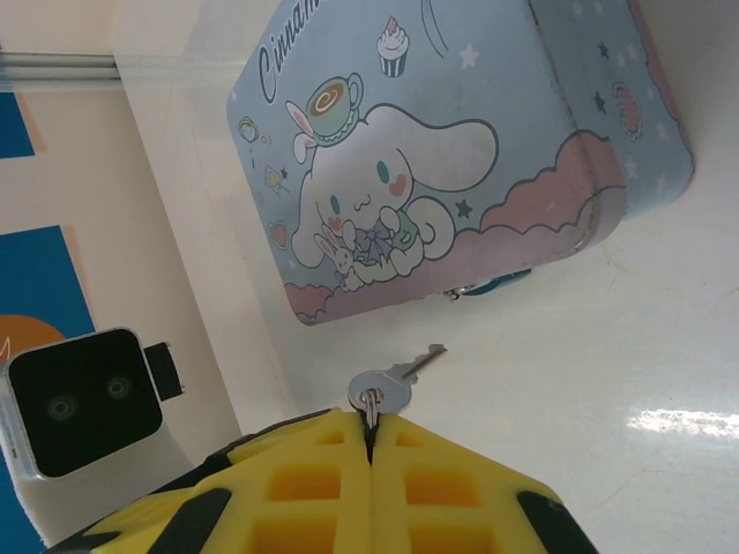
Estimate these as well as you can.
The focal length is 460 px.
Find the depth of the cartoon tin near column 463, row 150. Answer in centimeters.

About 13.0 cm

Depth of point column 539, row 383 from the viewer? Answer in centimeters.

About 22.2 cm

which one is more distant point column 484, row 75 or point column 424, row 381

Point column 424, row 381

what depth is point column 195, row 392 at
Answer in centimeters.

About 70.0 cm

